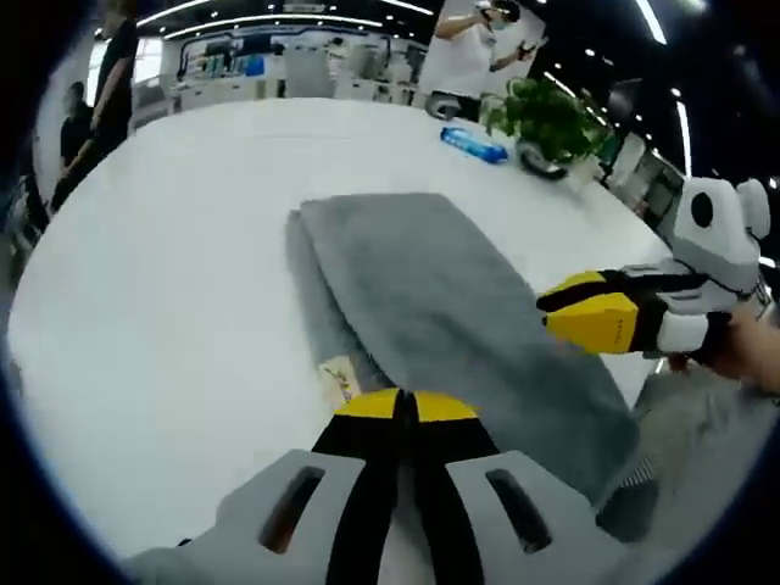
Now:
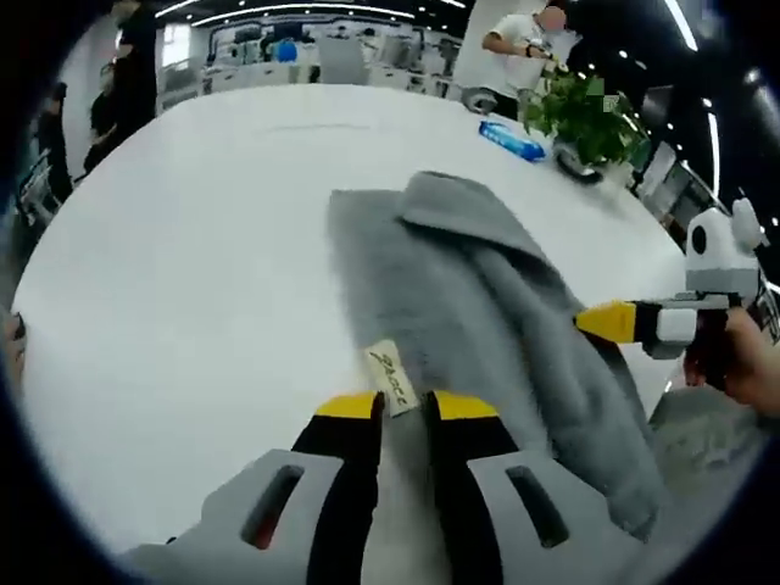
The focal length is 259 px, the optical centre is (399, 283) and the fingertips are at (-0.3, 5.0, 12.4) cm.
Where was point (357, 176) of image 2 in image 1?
[320, 187]
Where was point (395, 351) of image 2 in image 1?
[349, 366]
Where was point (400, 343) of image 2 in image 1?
[356, 357]
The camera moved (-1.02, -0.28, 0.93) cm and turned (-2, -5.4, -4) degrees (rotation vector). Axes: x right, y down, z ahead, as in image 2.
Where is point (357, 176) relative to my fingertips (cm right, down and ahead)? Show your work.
Same point in image 1: (320, 187)
Lens distortion: small
Without the rotation = (320, 187) rotated by (2, 5.4, 4) degrees = (352, 174)
Shift in x = 352 − 357 = -5 px, too small to triangulate
Depth ≈ 26.0 cm
Right of the camera ≈ -4.5 cm
Down from the camera ≈ -11.6 cm
From the fingertips = (right, down, depth) − fingertips = (-4.5, -11.6, 26.0) − (-0.3, 5.0, 12.4) = (-4.2, -16.6, 13.6) cm
Between the fingers? no
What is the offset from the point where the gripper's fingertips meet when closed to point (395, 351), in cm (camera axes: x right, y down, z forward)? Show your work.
Same point in image 1: (349, 366)
Lens distortion: too large to triangulate
Depth ≈ 13.2 cm
Right of the camera = (x − centre x) × depth / focal length = (395 − 399) × 13.2 / 259 = -0.2 cm
Down from the camera = (y − centre y) × depth / focal length = (351 − 283) × 13.2 / 259 = 3.5 cm
From the fingertips = (right, down, depth) − fingertips = (-0.2, 3.5, 13.2) − (-0.3, 5.0, 12.4) = (0.1, -1.5, 0.8) cm
Between the fingers? maybe
